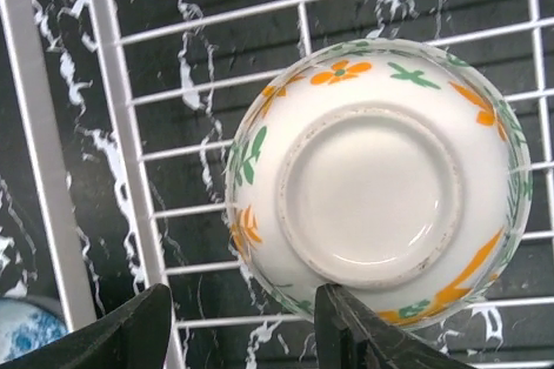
Looking at the image, the orange flower @ [341, 72] is positioned relative to the cream flowered bowl @ [378, 178] in this vertical direction: up.
In the image, the sideways direction toward the cream flowered bowl @ [378, 178] for the gripper is right.
Side of the orange flower @ [341, 72] the gripper is on (as seen in the image): left
